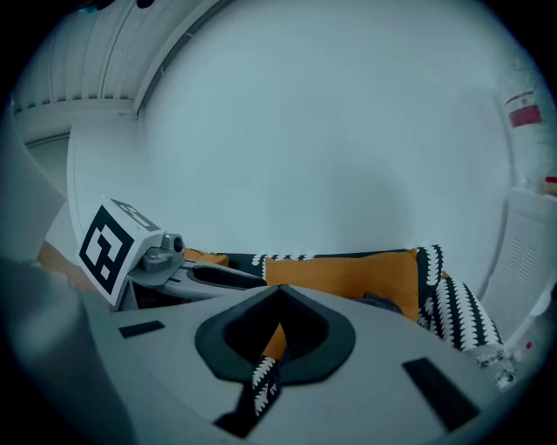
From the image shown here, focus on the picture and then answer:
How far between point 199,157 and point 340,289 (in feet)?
3.144

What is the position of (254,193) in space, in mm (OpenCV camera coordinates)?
(-117, -126, 587)

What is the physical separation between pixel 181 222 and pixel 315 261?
111.7 cm

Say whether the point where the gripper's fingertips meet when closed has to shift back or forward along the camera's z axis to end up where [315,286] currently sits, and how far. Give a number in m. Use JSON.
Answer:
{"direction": "forward", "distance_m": 0.266}

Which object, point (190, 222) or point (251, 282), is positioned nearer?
point (251, 282)

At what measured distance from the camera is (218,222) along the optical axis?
0.748m

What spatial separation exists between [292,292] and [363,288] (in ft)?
1.096

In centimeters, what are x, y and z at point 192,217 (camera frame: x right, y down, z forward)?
(-64.7, -2.4, 86.9)

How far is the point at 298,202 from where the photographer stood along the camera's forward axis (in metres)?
0.512

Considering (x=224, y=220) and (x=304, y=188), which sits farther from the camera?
(x=224, y=220)

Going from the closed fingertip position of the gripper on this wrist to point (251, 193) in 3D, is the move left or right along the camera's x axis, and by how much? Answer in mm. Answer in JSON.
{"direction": "left", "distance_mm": 129}

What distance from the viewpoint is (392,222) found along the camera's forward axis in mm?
376

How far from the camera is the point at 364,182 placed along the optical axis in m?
0.391

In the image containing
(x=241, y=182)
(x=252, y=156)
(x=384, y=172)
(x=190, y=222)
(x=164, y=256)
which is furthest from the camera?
(x=190, y=222)

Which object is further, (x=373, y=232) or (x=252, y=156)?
(x=252, y=156)

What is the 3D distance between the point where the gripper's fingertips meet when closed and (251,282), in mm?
67

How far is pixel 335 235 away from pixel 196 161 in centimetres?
89.6

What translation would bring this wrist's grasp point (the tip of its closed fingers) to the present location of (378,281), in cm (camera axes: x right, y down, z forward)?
(27.9, 11.5, 19.1)

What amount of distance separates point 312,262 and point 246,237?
385mm

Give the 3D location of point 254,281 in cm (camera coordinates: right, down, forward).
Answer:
(-3.3, 7.9, 16.1)

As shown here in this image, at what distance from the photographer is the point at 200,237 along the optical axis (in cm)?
88.6

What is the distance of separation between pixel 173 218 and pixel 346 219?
1.376 m

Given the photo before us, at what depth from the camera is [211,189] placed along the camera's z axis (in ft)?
2.321

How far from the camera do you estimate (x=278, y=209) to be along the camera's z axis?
55.7cm

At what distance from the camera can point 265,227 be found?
61.0 cm

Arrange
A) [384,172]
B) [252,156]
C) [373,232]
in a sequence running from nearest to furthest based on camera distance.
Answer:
[384,172]
[373,232]
[252,156]

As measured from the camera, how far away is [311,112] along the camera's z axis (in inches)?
15.46
